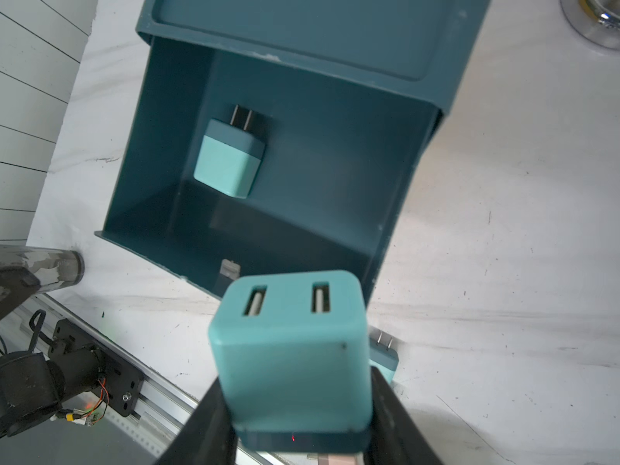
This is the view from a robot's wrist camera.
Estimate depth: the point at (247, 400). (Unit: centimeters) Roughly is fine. That's 7 cm.
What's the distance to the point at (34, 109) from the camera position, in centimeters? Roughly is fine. 47 cm or so.
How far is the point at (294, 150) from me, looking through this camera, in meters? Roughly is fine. I'd say 0.19 m.
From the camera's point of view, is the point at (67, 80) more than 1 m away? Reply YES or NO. NO
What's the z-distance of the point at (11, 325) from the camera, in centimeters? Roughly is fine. I'd say 47 cm.
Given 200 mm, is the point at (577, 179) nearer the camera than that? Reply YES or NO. NO
